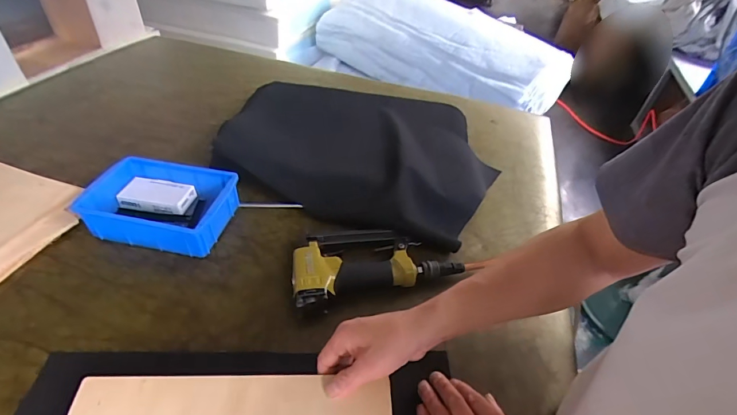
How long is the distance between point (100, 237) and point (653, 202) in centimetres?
67.4

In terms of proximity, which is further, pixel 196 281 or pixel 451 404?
pixel 196 281

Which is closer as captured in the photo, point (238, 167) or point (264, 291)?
point (264, 291)

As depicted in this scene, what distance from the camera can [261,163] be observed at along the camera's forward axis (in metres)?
0.669

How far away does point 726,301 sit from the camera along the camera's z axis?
0.717ft

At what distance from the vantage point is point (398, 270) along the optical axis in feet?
1.834

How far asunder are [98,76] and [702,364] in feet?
3.737

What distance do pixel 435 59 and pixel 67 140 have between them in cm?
166.3

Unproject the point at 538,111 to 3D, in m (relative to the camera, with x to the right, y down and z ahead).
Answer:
(0.890, -0.501, 2.039)

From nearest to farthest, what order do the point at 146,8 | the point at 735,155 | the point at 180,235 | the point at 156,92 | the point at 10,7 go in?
1. the point at 735,155
2. the point at 180,235
3. the point at 156,92
4. the point at 10,7
5. the point at 146,8

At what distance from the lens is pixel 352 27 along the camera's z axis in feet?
6.771

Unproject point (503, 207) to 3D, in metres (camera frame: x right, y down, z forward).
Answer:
(0.245, 0.001, 0.709)

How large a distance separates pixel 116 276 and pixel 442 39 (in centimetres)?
193.5

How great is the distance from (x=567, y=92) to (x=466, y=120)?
1.929m

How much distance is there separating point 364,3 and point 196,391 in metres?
2.138

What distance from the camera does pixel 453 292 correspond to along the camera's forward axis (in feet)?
1.377

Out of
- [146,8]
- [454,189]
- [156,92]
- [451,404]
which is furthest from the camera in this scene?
[146,8]

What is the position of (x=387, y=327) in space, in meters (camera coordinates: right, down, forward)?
(0.020, 0.125, 0.408)

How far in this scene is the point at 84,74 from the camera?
893 millimetres

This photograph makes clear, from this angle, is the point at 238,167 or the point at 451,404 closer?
the point at 451,404

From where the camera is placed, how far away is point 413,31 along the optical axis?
1.998 m

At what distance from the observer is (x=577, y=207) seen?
221.5 cm

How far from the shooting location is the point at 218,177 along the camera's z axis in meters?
0.616
